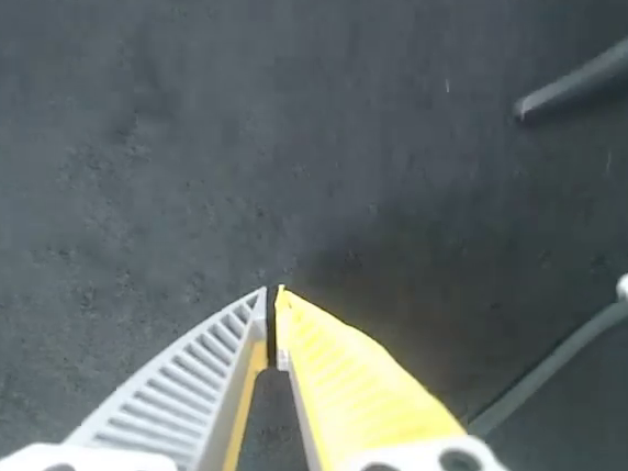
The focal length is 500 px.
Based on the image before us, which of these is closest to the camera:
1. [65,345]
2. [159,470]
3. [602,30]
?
[159,470]

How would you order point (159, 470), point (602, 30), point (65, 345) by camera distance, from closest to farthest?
point (159, 470) < point (602, 30) < point (65, 345)

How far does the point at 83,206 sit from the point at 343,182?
74 mm

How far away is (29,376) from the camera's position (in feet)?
0.497

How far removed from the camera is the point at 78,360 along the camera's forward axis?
150 mm

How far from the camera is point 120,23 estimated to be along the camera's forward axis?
12.9 centimetres

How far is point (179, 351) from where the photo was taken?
3.96 inches

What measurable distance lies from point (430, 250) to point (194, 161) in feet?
0.227

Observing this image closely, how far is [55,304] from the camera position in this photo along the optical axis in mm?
147

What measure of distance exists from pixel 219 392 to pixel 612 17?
0.127 m

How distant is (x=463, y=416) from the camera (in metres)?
0.148

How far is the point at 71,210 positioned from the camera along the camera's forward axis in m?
0.140

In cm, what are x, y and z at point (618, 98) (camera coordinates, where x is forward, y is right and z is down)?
(12.8, 7.7, -3.5)

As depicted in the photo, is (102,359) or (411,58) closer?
(411,58)

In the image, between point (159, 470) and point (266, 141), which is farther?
point (266, 141)

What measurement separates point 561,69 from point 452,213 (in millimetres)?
44

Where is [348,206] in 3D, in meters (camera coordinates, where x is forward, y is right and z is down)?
(0.137, 0.009, -0.008)

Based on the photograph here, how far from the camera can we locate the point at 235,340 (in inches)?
4.18

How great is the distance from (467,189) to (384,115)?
0.030 metres

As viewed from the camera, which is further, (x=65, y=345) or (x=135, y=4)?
(x=65, y=345)

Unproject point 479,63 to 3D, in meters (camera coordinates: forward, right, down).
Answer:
(0.128, 0.042, -0.044)

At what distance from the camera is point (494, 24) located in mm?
125

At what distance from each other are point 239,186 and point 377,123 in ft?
0.133
